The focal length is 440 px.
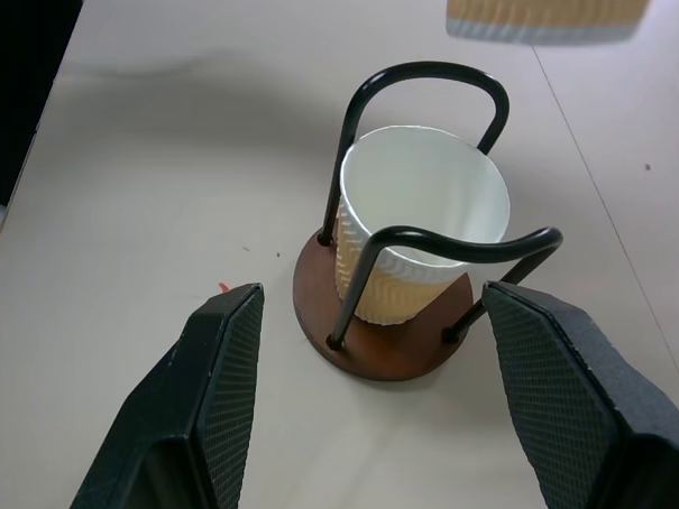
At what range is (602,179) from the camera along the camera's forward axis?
35.0 centimetres

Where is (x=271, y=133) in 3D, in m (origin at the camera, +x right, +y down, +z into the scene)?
(-0.049, -0.086, 0.314)

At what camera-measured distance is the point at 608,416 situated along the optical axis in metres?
0.062

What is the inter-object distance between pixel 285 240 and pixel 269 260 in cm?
1.7

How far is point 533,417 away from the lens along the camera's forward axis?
81 millimetres

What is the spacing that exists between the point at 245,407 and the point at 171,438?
23mm

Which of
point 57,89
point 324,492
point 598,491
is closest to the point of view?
point 598,491

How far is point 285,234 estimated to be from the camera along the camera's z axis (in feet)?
0.912

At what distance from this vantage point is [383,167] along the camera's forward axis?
0.715 ft

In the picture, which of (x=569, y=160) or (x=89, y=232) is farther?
(x=569, y=160)

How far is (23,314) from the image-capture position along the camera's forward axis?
0.228m

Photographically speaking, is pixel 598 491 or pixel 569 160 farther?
pixel 569 160

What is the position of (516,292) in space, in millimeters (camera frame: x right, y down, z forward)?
(37, 8, 94)

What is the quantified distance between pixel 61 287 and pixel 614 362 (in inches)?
10.22

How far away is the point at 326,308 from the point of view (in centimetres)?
25.0

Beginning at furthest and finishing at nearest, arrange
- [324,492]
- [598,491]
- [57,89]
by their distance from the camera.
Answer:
[57,89] > [324,492] > [598,491]

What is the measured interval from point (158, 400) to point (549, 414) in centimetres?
6.3

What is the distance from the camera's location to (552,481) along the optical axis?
7.5 centimetres

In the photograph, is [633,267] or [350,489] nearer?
[350,489]

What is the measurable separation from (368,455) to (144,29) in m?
0.353

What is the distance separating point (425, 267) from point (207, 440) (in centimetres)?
12.9

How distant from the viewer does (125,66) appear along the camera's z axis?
0.326 meters

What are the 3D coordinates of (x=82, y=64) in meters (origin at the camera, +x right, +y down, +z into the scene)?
(-0.192, -0.142, 0.321)
